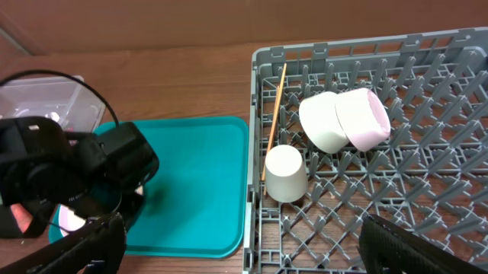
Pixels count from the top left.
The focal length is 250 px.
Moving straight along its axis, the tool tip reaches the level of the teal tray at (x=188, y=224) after 0.29 meters.
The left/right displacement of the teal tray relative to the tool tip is 0.11 meters left.
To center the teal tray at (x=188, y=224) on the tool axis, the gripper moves 0.11 meters left and 0.29 meters down.
